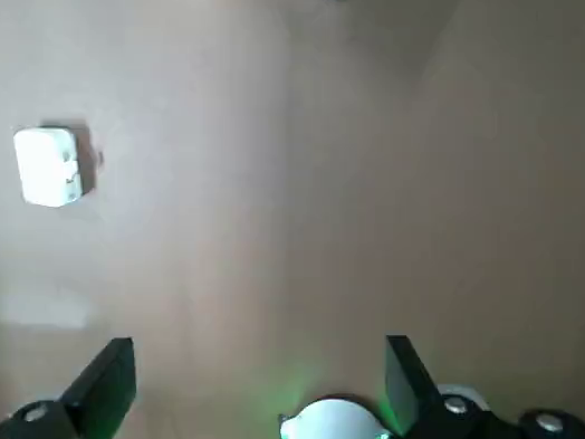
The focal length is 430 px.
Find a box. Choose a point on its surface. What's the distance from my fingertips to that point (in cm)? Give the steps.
Where the fingertips would meet: at (263, 341), depth ≈ 15.6 cm
Box: at (48, 165), depth ≈ 60.7 cm
Forward = object depth − fingertip depth = 60.7 − 15.6 = 45.1 cm
Right of the fingertips ≈ -32.8 cm
Down from the fingertips ≈ -8.8 cm
Distance = √(forward² + right² + down²) = √(45.1² + (-32.8)² + (-8.8)²) = 56.5 cm
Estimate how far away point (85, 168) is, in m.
0.650
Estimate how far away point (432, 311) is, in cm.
63.3
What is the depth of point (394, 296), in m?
0.635
